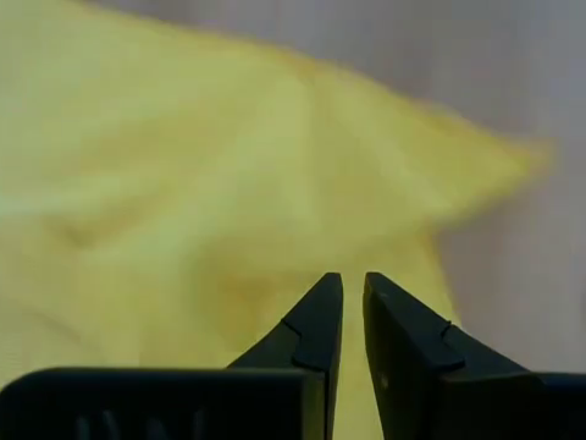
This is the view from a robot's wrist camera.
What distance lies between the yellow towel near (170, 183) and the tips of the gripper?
0.146 meters.
